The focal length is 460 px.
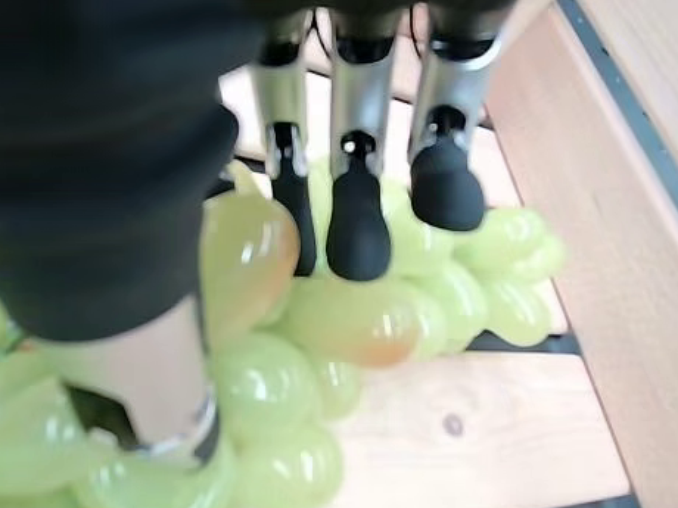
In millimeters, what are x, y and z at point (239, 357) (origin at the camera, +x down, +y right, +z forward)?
(26, -26, 117)

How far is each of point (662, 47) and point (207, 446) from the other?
285mm

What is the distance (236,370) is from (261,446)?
21 millimetres

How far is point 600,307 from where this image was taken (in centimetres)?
24.2

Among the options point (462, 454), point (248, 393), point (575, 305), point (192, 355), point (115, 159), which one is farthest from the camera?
point (575, 305)

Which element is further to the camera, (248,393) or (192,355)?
(248,393)

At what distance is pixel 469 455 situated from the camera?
0.18m

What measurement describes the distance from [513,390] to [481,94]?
0.451ft

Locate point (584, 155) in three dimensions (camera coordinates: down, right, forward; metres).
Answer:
(-0.052, 0.129, 0.265)

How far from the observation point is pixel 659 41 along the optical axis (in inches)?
10.00

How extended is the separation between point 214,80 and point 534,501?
0.640ft

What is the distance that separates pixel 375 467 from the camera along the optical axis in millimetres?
162

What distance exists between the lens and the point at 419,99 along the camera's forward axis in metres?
0.12

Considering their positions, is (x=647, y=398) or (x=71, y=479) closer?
(x=71, y=479)

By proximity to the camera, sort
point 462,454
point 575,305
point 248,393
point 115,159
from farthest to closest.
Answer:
point 575,305 > point 462,454 > point 248,393 > point 115,159

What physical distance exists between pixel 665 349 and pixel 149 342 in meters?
0.23

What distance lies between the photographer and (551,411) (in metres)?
0.21

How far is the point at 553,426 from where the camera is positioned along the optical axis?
208 mm

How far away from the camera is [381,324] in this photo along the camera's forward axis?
13.1 cm

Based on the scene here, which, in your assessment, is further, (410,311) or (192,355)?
(410,311)

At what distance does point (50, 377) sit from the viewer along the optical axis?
0.09 meters

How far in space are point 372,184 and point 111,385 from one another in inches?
3.23

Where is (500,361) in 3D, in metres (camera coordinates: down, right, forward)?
(0.047, 0.070, 0.211)
